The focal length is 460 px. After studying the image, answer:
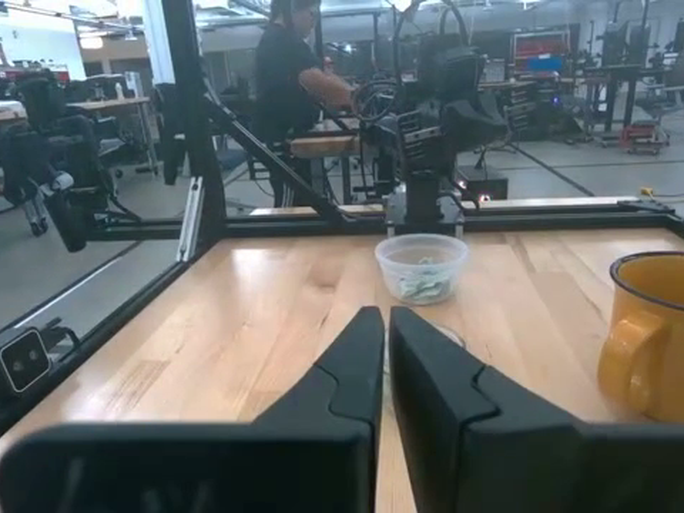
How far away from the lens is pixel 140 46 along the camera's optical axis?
14.705 ft

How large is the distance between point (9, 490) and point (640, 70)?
5.401 metres

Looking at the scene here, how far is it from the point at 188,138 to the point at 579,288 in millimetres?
587

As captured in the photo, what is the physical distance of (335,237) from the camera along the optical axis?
0.741m

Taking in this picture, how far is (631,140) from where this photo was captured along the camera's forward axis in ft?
14.423

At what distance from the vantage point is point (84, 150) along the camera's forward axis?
744 millimetres

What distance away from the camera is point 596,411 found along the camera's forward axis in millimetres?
335

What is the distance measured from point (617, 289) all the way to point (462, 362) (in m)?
0.305

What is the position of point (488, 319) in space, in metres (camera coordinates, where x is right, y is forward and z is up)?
(0.149, 0.471, -0.064)

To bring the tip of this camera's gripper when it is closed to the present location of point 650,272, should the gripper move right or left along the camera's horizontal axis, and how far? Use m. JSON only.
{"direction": "right", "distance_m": 0.232}

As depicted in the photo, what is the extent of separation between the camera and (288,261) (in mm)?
655

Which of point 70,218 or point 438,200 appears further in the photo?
point 70,218

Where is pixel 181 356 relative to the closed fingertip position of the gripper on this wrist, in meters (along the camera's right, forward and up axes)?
(-0.164, 0.333, -0.077)

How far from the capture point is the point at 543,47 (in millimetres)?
4278

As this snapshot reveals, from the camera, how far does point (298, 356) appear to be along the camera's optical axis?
42.8 cm

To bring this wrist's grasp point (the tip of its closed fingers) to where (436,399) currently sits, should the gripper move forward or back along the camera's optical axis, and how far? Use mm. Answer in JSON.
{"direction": "back", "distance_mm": 37}

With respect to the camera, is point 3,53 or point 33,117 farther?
point 3,53

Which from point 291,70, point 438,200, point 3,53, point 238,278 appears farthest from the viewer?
point 3,53

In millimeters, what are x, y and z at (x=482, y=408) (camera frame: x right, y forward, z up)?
(19, 62, -20)

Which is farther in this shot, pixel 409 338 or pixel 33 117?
pixel 33 117

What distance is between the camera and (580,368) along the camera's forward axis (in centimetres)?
38.4

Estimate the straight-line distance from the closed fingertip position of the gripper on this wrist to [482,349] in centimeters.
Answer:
33.8

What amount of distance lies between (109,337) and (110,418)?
0.482 feet

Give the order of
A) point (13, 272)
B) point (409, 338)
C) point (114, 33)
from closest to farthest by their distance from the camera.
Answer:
1. point (409, 338)
2. point (13, 272)
3. point (114, 33)

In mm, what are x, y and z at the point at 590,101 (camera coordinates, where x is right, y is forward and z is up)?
(2397, 4419, 1491)

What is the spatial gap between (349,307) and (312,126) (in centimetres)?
178.9

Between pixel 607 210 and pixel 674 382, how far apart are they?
50.5cm
